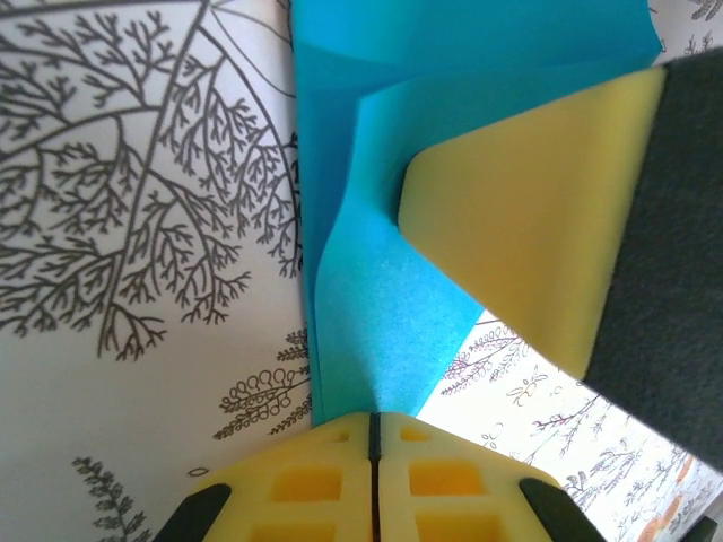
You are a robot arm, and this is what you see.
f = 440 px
Q1. Quick one: depth of the spot at column 629, row 424, in mm? Answer in JSON.
A1. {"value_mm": 198}

Q2. What distance is the spot at column 24, row 309 from the camera at, in mm? Answer in JSON.
A2. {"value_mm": 52}

Q3. Depth reading at the spot at column 602, row 356, in mm? Answer in JSON.
A3. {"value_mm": 51}

